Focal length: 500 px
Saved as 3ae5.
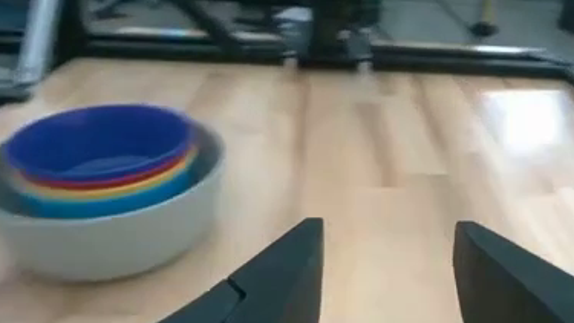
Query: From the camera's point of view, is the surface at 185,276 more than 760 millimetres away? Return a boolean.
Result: false
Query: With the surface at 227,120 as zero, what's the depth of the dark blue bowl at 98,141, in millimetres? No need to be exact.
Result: My estimate is -171 millimetres.
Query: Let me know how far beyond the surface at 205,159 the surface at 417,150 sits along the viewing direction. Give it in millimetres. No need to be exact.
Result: Estimated 138 millimetres.
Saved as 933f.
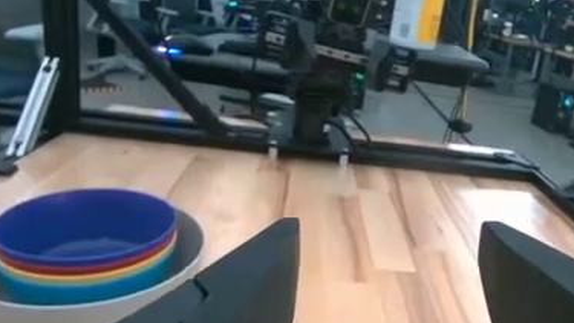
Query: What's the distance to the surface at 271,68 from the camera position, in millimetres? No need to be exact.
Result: The surface at 271,68 sits about 1166 millimetres away.
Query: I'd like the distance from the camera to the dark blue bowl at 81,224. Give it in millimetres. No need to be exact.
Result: 414 millimetres, roughly.
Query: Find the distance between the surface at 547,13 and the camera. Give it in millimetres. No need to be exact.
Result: It's 4448 millimetres away.
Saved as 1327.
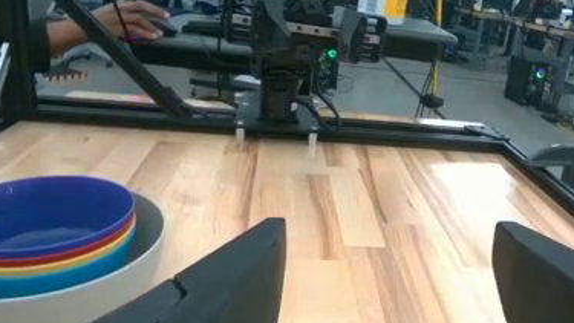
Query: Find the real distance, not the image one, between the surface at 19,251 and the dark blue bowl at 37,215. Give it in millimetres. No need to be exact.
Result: Straight line: 84 millimetres.
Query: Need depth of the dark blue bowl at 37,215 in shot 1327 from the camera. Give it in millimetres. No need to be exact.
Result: Maybe 392 millimetres.
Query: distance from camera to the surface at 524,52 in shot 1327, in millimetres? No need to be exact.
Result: It's 4436 millimetres away.
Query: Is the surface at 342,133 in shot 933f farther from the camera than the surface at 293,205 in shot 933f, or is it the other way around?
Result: The surface at 342,133 in shot 933f sits farther back.
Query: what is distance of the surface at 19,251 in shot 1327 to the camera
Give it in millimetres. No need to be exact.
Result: About 314 millimetres.
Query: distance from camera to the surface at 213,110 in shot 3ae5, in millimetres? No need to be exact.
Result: Estimated at 583 millimetres.
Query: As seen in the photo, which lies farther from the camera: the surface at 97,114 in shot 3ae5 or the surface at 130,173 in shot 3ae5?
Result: The more distant is the surface at 97,114 in shot 3ae5.
